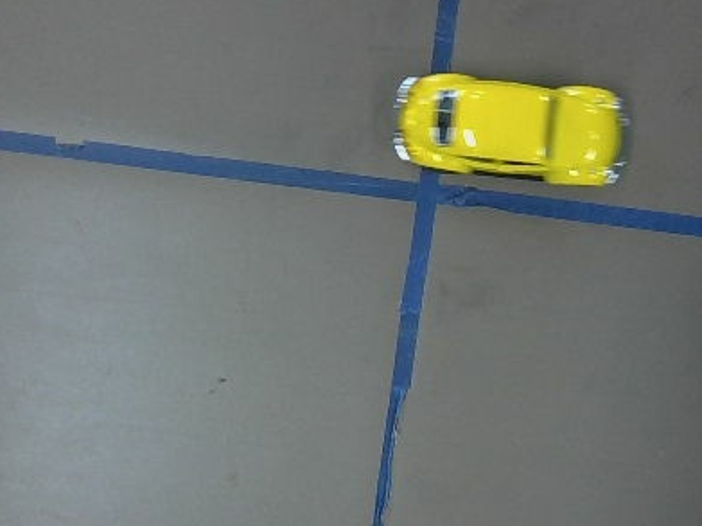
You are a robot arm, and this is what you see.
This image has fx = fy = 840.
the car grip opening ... 0.045m
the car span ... 0.113m
